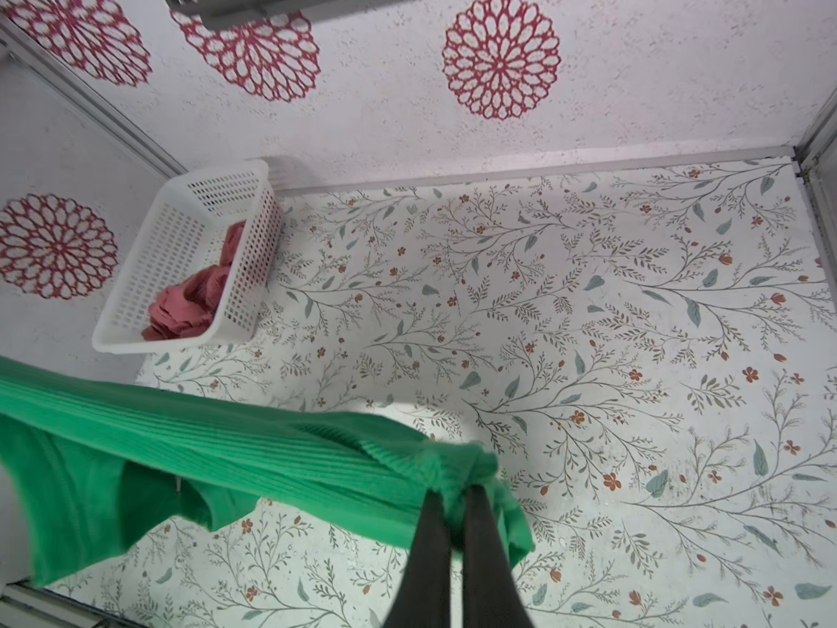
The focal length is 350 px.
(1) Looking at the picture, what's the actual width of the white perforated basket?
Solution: 254 mm
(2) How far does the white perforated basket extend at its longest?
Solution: 358 mm
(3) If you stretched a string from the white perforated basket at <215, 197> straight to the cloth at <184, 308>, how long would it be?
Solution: 285 mm
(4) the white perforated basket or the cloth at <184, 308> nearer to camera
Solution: the cloth
